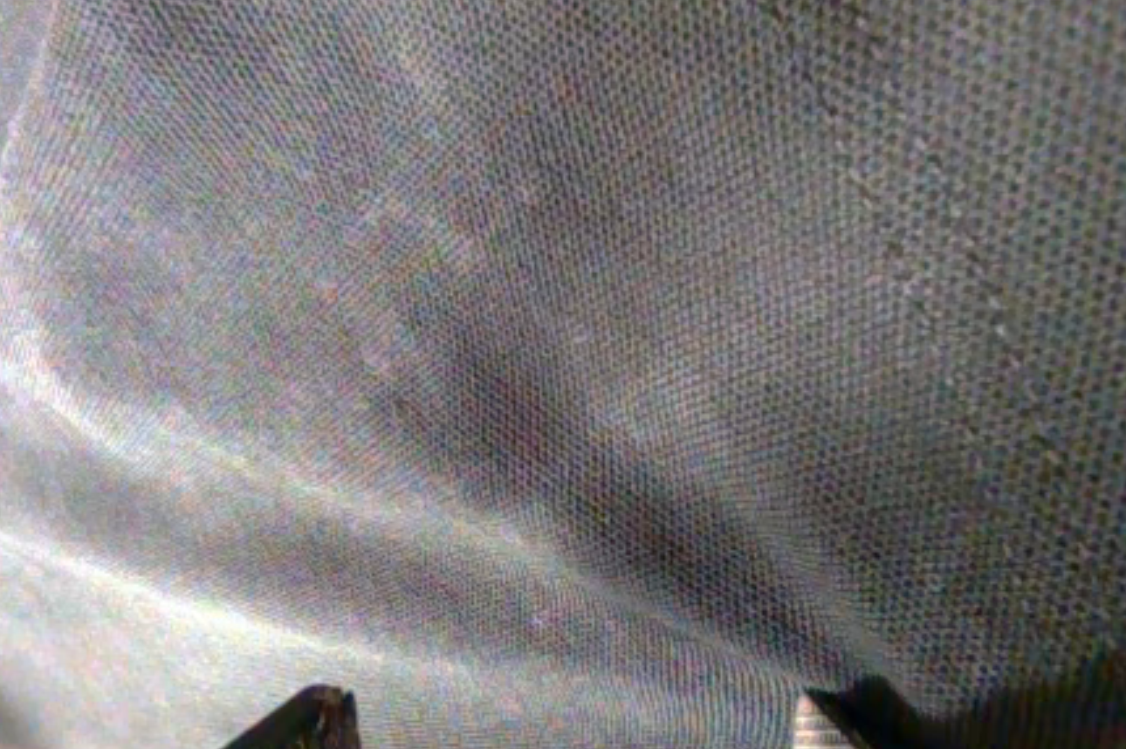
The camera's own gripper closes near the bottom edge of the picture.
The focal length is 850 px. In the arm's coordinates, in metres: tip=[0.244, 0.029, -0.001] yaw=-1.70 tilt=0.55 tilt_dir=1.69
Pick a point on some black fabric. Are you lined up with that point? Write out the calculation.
Black fabric: pixel (632, 341)
Spot straight below the gripper: (630, 658)
Offset right in the image ≈ -0.001 m
Offset up in the image ≈ 0.043 m
Image right, in the arm's axes = (cos(yaw), sin(yaw)) = (cos(-1.70), sin(-1.70)) = (-0.129, -0.992)
Image up, in the arm's axes = (-sin(yaw), cos(yaw)) = (0.992, -0.129)
Move = offset right * image right + offset up * image up = -0.001 * (-0.129, -0.992) + 0.043 * (0.992, -0.129) = (0.043, -0.005) m
Goal = tip + move = (0.244, 0.029) + (0.043, -0.005) = (0.287, 0.024) m
Length of the move = sqrt(0.043^2 + (-0.005)^2) = 0.043 m
Lined up (within 0.02 m)? 0.043 >= 0.02, so no
